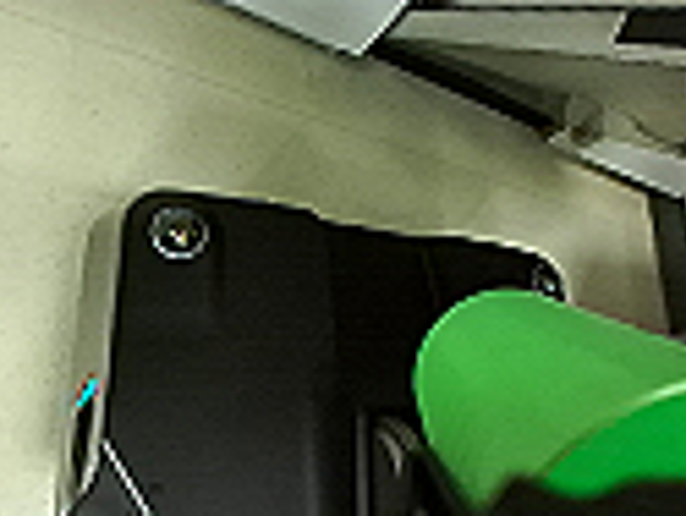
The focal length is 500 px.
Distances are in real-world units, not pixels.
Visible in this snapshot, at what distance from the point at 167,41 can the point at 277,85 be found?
20.4cm

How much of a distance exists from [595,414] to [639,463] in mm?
71

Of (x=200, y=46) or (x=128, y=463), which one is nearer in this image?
(x=128, y=463)

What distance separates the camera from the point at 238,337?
49.6cm

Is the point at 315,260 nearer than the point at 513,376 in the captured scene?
No

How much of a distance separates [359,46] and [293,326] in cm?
62.7

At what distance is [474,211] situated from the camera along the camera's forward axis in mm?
1137

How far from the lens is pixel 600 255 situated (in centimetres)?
133.6

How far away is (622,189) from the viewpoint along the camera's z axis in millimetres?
1476

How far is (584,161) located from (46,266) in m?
1.341

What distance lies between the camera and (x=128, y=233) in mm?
486

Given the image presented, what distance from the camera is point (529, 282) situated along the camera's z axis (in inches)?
29.16

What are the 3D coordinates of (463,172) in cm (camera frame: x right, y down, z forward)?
(28.2, -19.9, 115.6)

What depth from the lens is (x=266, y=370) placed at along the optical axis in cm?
49.4

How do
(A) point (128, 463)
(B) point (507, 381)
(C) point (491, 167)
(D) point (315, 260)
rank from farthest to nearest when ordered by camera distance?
(C) point (491, 167) > (D) point (315, 260) > (A) point (128, 463) > (B) point (507, 381)

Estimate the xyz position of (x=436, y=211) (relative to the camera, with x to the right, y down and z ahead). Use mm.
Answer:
(203, -102, 1080)

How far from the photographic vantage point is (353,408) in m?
0.483
